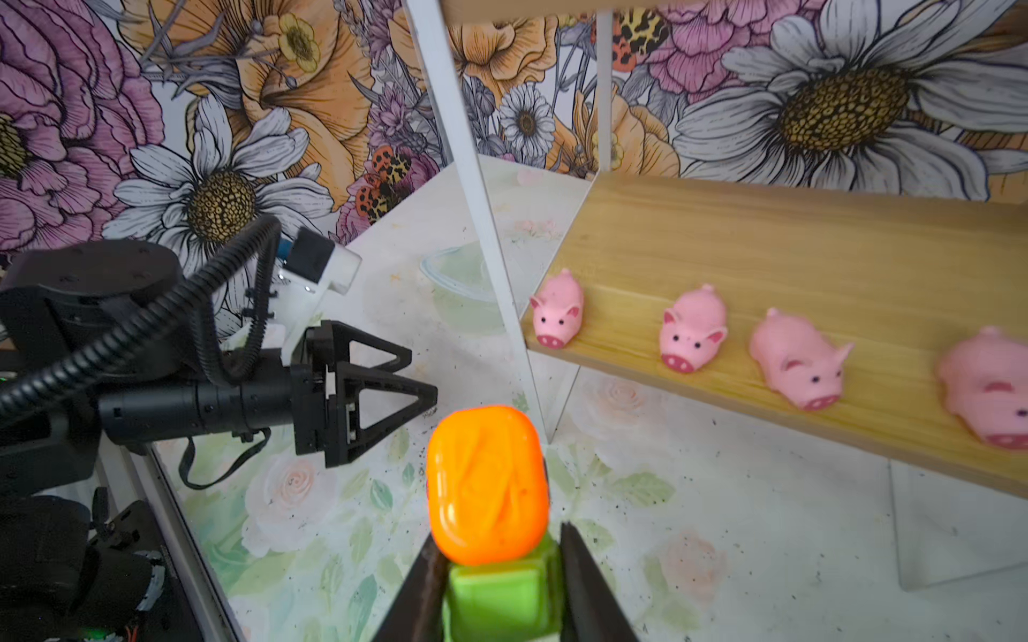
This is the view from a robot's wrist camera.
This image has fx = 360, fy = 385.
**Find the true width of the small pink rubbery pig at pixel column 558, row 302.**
Width-wise, the small pink rubbery pig at pixel column 558, row 302 comes in at 4.0 centimetres.

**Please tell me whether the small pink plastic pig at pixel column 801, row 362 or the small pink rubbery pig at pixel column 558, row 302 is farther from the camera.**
Between the small pink plastic pig at pixel column 801, row 362 and the small pink rubbery pig at pixel column 558, row 302, the more distant from the lens is the small pink rubbery pig.

